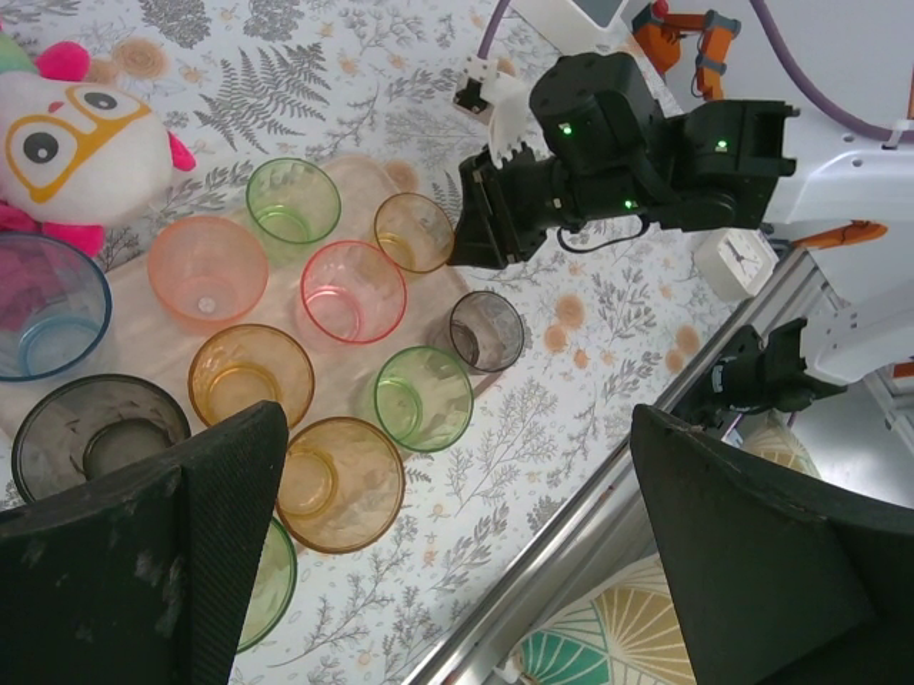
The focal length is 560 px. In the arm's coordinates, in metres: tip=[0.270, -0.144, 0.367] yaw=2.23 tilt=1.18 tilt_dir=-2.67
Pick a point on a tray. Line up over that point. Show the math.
Tray: pixel (144, 346)
Going straight down, the gripper lands at: (284, 468)
Offset right in the picture ≈ -0.116 m
Offset up in the picture ≈ 0.091 m
Picture right, in the arm's axes = (cos(yaw), sin(yaw)) = (cos(2.23), sin(2.23)) = (-0.612, 0.790)
Picture up, in the arm's axes = (-sin(yaw), cos(yaw)) = (-0.790, -0.612)
Move = offset right × picture right + offset up × picture up = -0.116 × (-0.612, 0.790) + 0.091 × (-0.790, -0.612) = (-0.001, -0.147) m
New position = tip + move = (0.270, -0.144) + (-0.001, -0.147) = (0.269, -0.291) m
Length of the move = √((-0.001)² + (-0.147)²) = 0.147 m
Lined up already (within 0.02 m)? 0.147 ≥ 0.02, so no
